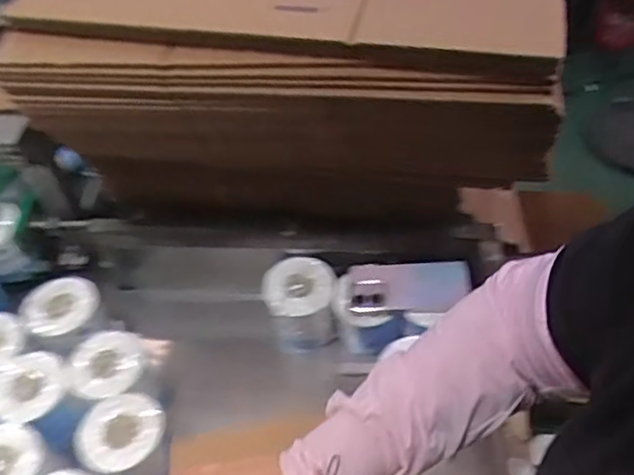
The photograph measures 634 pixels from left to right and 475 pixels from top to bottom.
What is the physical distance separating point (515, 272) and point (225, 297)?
0.67m

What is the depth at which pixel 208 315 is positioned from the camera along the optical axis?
109.3 centimetres

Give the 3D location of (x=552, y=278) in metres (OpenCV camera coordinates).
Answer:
(0.158, 0.028, 0.404)

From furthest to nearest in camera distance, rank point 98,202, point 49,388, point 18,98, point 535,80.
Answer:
point 98,202, point 49,388, point 18,98, point 535,80

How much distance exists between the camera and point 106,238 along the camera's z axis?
0.96 metres

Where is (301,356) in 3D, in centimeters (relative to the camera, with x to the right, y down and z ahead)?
(-2.6, 19.3, 97.5)

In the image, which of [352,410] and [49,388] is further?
[49,388]

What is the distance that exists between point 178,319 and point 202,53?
575 mm

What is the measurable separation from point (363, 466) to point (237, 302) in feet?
2.15

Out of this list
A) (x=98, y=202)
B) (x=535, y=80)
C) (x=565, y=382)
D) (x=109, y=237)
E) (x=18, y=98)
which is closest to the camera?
(x=565, y=382)

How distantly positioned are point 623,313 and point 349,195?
1.925ft

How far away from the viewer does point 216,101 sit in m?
0.66

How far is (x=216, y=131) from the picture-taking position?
0.73 m

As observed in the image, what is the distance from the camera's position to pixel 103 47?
677 millimetres

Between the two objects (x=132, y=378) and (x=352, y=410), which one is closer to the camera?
(x=352, y=410)

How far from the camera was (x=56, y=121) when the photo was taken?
2.379 feet

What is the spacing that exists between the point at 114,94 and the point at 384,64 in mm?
303

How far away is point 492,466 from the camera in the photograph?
72.6 cm

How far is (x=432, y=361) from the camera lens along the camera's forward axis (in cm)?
45.8

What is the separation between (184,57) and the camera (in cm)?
66.1

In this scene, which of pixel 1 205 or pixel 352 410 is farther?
pixel 1 205

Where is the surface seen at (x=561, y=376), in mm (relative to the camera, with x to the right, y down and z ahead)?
(167, 95, 410)

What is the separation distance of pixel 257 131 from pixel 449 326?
1.215 ft
